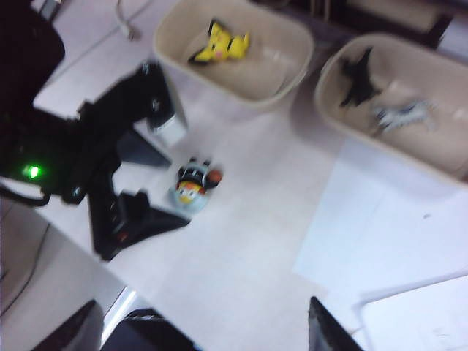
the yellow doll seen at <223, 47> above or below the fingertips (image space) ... above
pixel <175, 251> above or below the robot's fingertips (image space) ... above
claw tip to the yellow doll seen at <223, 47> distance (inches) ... 14.1
